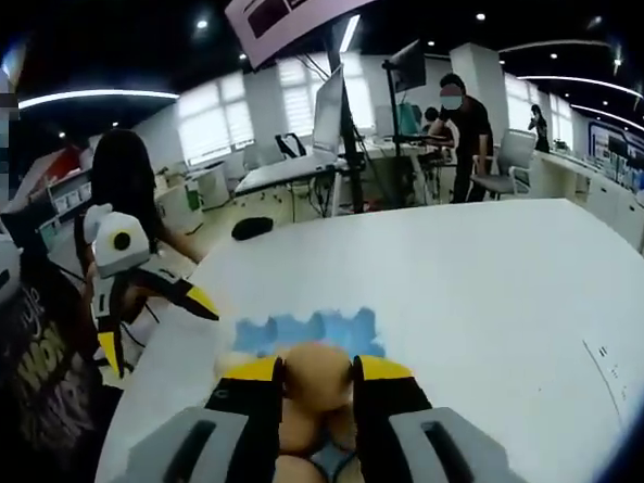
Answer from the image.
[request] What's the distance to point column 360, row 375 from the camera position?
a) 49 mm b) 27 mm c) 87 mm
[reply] c)
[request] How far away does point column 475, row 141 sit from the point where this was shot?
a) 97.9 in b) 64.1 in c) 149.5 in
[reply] b)
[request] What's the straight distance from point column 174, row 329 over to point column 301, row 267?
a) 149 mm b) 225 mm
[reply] b)
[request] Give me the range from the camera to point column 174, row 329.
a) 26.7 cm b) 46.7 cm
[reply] a)
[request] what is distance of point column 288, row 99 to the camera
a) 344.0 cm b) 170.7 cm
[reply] a)
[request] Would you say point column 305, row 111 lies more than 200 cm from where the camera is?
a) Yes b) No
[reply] a)
